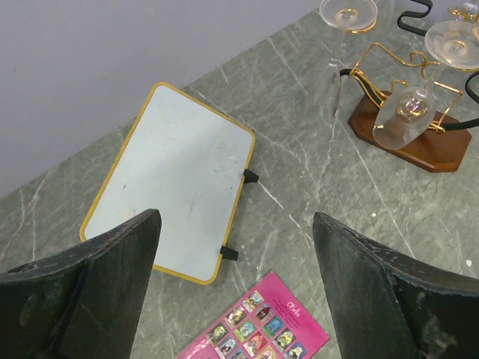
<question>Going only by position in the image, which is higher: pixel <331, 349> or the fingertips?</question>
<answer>The fingertips</answer>
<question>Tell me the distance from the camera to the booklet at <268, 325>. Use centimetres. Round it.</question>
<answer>45 centimeters</answer>
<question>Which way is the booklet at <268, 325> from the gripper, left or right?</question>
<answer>Right</answer>
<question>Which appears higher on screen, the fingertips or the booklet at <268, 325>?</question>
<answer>The fingertips</answer>
